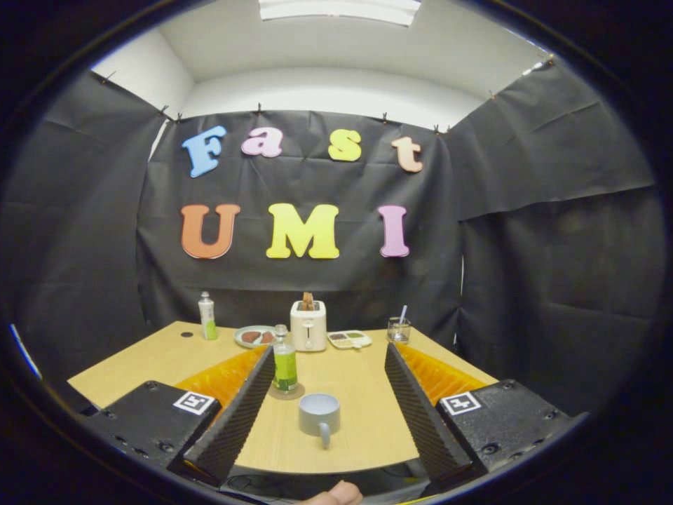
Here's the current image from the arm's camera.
Find which of the round coaster located at (x=286, y=393) and the pale grey cup located at (x=320, y=414) lies farther from the camera.
1: the pale grey cup
2: the round coaster
2

How far does the camera sit from the surface at (x=357, y=301)?
1: 19.4 in
2: 92.1 in
3: 200.6 in
4: 42.3 in
4

How far from the camera would you say the plate located at (x=254, y=337) is?
1: 31.6 in
2: 13.0 in
3: 20.3 in
4: 8.4 in
1

distance camera the white toaster located at (x=308, y=325)
1: 27.9 in
2: 56.2 in
1

How far is the compartment tray located at (x=349, y=339) from where the picture was taken?
1: 57.2 in
2: 103.7 in
3: 31.5 in
4: 17.4 in
3

The white toaster located at (x=308, y=325) to the compartment tray located at (x=349, y=339), how far?
1: 7.8 in
2: 26.2 in
3: 4.2 in
4: 14.3 in
1

For this image, is the surface at (x=306, y=143) less than 22 in away from the camera?
1: No
2: Yes
1

Please report the distance between the lens and the surface at (x=207, y=312).
1: 51.4 in
2: 28.9 in
2

